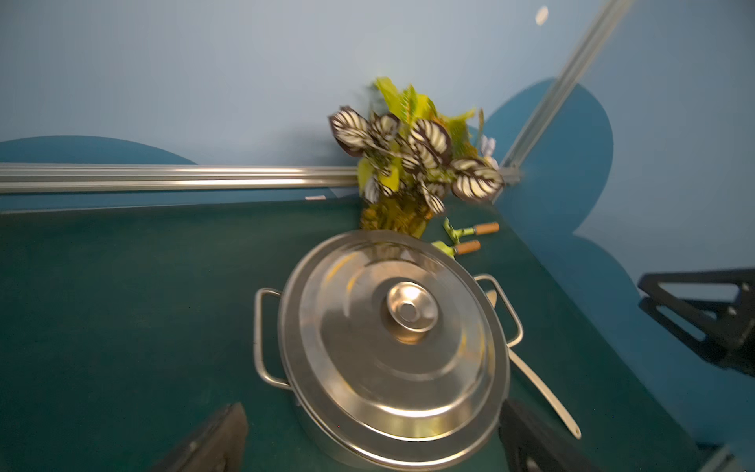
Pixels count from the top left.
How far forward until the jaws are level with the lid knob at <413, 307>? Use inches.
About 6.5in along the axis.
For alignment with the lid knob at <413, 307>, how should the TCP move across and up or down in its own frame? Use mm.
It's 42mm to the right and 96mm down in the gripper's frame.
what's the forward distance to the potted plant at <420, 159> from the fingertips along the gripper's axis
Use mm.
Around 316mm forward.
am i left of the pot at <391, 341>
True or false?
true
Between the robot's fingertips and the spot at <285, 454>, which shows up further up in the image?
The robot's fingertips are further up in the image.
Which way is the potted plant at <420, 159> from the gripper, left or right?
Should be right.
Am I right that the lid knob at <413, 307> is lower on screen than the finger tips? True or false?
False.
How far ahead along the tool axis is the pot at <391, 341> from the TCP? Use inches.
About 5.4in.
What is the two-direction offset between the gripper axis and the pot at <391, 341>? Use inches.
To line the gripper up with the pot at <391, 341> in its own frame, it should move 0.7in to the right and 4.5in down.
